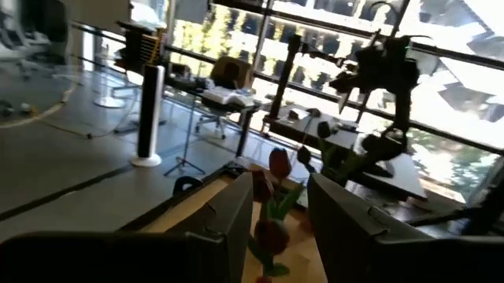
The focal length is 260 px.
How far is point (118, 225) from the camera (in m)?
1.642
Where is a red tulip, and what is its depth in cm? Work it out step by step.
Pixel: (280, 168)
Edge pixels: (269, 163), (290, 163)
Size in the image = 290 - 269 = 21 px
Actual size ≈ 3.0 cm
Depth = focal length × actual size / size in the image = 260 × 3.0 / 21 = 37.1 cm
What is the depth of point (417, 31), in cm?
284.8
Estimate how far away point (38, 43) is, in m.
3.658
